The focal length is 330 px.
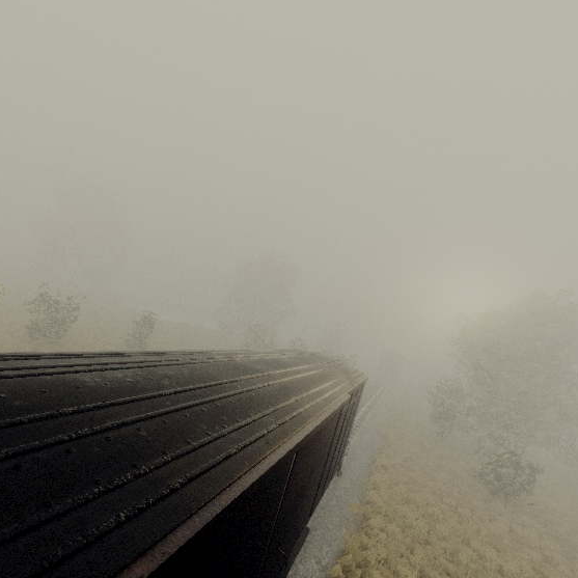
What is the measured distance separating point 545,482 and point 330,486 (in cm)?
2183

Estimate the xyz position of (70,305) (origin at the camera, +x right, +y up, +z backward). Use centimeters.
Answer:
(-1494, -120, -2205)

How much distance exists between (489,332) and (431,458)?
12184mm

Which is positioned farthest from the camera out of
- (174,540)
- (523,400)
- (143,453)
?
(523,400)

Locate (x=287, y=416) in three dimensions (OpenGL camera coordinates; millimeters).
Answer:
(-21, -1904, -4825)

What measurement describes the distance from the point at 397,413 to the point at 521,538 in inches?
739

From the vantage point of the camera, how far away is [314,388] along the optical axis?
7.19 m

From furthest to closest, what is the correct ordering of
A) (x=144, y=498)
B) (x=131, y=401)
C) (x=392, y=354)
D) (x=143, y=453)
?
(x=392, y=354) → (x=131, y=401) → (x=143, y=453) → (x=144, y=498)

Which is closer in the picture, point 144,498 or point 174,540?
point 174,540

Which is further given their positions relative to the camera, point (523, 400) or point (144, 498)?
point (523, 400)

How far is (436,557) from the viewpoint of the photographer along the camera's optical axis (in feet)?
37.9

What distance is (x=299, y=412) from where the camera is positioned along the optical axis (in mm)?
5238

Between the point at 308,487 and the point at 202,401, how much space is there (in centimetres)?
436

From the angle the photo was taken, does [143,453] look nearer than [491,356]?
Yes

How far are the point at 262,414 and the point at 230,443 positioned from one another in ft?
3.52

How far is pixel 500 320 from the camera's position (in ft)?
85.8

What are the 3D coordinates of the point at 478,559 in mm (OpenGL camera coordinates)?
(7343, -10538, -12649)

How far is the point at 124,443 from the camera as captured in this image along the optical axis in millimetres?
2581

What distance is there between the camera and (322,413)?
19.4 ft

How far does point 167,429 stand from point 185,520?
3.40 feet

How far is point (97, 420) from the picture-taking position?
8.88 feet
